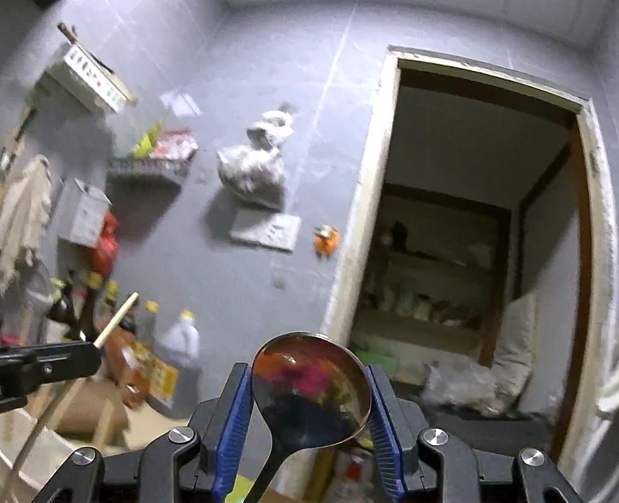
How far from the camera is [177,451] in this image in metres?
0.062

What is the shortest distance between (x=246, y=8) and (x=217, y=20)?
149 mm

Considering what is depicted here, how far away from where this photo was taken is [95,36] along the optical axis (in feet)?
2.234

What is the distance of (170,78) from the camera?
105.8 centimetres

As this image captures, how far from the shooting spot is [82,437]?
38.7cm

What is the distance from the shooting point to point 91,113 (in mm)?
772

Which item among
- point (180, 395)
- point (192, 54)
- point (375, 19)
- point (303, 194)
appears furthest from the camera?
point (192, 54)

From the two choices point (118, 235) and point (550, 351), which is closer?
point (118, 235)

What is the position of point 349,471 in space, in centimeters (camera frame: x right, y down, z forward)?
(20.8, 108.1, 140.1)

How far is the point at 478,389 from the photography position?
3.376ft

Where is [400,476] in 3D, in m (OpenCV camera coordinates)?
(0.021, 0.050, 0.061)

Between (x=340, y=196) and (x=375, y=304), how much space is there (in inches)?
51.19

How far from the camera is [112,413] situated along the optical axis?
43.4 cm

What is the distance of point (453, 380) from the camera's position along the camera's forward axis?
111.7 centimetres

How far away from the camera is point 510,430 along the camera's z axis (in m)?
0.882

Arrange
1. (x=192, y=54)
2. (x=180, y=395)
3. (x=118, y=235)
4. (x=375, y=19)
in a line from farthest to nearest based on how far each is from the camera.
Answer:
(x=192, y=54) > (x=375, y=19) > (x=118, y=235) > (x=180, y=395)

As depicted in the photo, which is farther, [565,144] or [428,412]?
[565,144]

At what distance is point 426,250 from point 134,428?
75.67 inches

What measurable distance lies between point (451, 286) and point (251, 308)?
156.1 centimetres

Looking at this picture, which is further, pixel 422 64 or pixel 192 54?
pixel 192 54

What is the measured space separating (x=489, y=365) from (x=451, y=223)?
0.939m

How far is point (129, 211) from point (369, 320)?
1508 millimetres

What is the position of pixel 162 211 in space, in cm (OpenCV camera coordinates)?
(-43.6, -12.7, 93.1)
